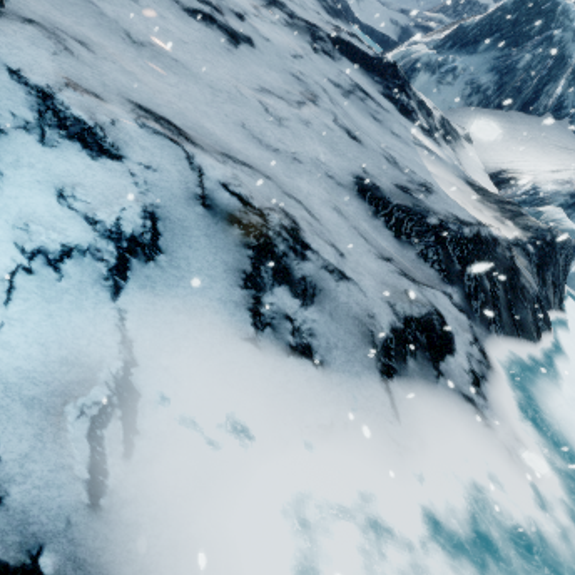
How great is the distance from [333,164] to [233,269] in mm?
5921

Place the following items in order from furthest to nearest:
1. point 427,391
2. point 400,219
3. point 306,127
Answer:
1. point 306,127
2. point 400,219
3. point 427,391

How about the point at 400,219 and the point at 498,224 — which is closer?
the point at 400,219

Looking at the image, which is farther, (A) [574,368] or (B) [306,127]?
(A) [574,368]

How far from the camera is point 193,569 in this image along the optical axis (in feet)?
11.2

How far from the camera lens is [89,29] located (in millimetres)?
8577

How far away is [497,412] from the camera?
27.2ft

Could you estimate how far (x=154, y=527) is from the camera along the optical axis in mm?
3419

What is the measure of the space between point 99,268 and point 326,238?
13.6 feet

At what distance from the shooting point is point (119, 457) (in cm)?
359

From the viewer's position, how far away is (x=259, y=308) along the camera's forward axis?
5.95 meters

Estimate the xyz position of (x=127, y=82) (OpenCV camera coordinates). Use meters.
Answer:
(-2.36, -2.97, 7.82)

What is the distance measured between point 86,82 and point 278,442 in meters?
5.02

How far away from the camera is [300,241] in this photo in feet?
23.8

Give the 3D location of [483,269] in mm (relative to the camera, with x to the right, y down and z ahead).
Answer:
(3802, -293, 11355)

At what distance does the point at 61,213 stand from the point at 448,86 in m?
29.1

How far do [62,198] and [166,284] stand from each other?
4.20 ft

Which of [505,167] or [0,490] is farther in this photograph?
[505,167]

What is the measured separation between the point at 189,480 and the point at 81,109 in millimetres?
4317

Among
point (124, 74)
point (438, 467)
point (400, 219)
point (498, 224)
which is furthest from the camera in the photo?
point (498, 224)

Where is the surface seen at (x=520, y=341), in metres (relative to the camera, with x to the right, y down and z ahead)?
(4.62, 1.16, 11.56)

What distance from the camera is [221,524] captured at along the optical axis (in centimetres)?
389

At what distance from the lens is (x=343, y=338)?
6640 mm
